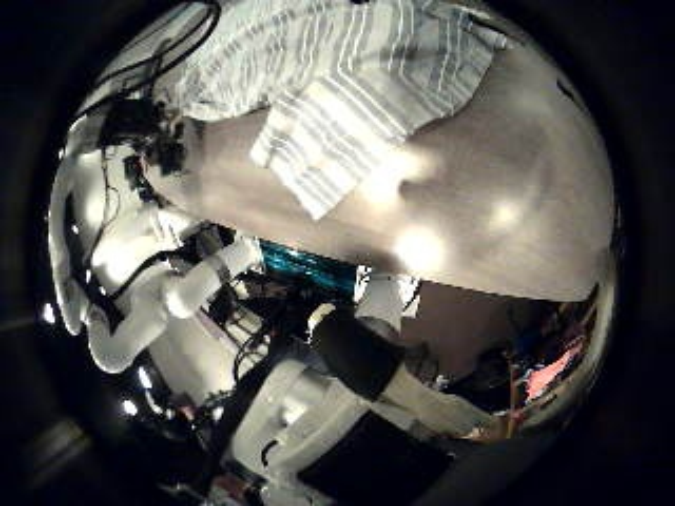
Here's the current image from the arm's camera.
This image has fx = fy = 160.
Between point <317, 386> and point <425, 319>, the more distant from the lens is point <425, 319>.
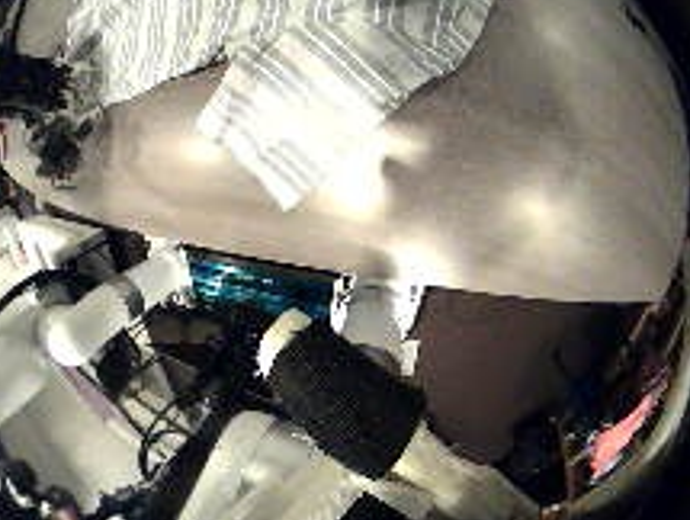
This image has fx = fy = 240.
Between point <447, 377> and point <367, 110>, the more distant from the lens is point <447, 377>.
